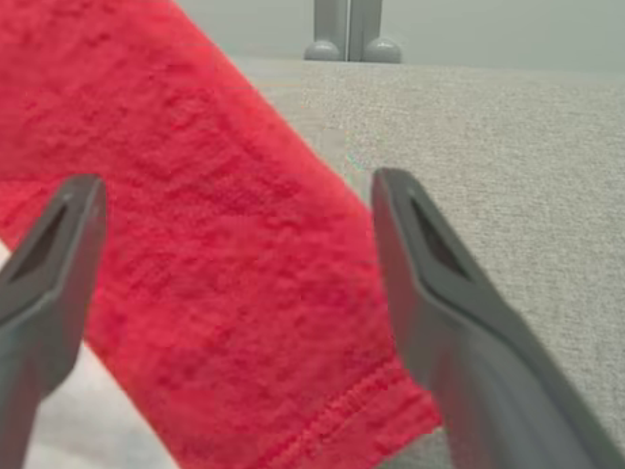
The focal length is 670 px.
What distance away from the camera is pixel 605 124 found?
0.355 metres

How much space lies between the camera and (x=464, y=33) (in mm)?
713

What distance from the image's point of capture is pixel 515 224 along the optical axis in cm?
28.6

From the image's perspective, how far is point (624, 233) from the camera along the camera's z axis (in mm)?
284

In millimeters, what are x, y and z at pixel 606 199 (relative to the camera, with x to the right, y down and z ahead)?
(122, -16, 301)

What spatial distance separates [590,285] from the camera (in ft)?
0.857

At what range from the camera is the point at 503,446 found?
73 millimetres

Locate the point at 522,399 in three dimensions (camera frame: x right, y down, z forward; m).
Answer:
(0.021, 0.017, 0.076)

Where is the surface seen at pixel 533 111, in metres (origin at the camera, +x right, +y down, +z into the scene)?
(0.114, -0.065, 0.363)

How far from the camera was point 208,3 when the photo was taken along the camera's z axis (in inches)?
27.84

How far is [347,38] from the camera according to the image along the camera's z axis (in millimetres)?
725

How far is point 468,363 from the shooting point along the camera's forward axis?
0.266 feet
